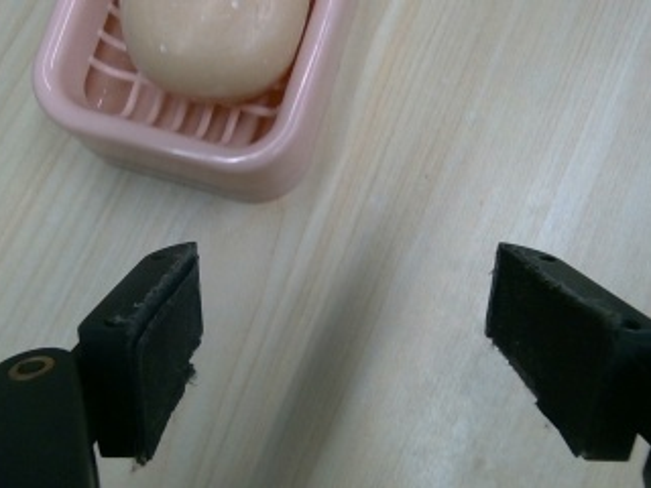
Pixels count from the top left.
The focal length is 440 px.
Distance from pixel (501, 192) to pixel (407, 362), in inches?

2.7 in

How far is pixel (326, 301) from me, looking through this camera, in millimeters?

153 mm

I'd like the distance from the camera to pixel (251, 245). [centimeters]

15.5 cm

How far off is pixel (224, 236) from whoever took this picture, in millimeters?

155 mm

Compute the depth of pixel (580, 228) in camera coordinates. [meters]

0.158 m

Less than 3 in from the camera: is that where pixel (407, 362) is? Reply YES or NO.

NO

